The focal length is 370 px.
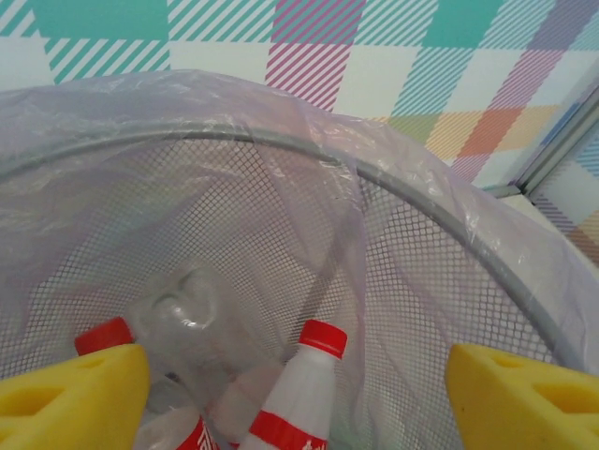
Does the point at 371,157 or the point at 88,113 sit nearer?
the point at 88,113

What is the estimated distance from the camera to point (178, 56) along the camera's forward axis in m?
0.303

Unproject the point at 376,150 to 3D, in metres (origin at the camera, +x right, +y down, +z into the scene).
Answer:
(0.040, -0.037, 0.179)

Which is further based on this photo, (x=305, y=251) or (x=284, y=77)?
(x=284, y=77)

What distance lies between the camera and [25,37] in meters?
0.253

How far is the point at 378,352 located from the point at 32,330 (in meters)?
0.192

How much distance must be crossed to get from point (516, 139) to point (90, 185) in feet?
2.209

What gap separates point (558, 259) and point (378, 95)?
0.329m

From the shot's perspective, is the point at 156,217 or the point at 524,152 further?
the point at 524,152

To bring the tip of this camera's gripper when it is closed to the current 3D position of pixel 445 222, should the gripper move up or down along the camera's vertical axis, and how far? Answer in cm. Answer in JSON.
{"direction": "up", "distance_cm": 3.7}

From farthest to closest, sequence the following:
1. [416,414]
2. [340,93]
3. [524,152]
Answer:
[524,152] → [340,93] → [416,414]

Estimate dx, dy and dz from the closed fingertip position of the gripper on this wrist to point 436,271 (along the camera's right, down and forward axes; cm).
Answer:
(6.8, -1.3, 8.5)

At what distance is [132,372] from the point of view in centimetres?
8.5

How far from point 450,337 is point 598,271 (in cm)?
60.5

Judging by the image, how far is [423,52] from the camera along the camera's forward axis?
403 millimetres

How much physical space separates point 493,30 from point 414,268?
378 mm

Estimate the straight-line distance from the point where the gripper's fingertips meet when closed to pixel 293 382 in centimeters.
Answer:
13.9

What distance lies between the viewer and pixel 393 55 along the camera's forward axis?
1.279ft

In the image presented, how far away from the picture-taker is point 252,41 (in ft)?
1.045

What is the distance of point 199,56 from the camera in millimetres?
311

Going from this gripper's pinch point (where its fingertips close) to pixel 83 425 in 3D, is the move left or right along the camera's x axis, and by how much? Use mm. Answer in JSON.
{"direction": "left", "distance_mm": 39}

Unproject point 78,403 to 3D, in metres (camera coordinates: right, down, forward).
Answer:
(-0.039, 0.032, 0.065)

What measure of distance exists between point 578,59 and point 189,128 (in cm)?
61.4

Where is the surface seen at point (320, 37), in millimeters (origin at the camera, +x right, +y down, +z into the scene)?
(25, -176, 342)

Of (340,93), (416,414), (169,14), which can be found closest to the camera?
(416,414)

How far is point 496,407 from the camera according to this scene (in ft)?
0.236

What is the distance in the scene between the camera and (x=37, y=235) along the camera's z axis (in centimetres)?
15.6
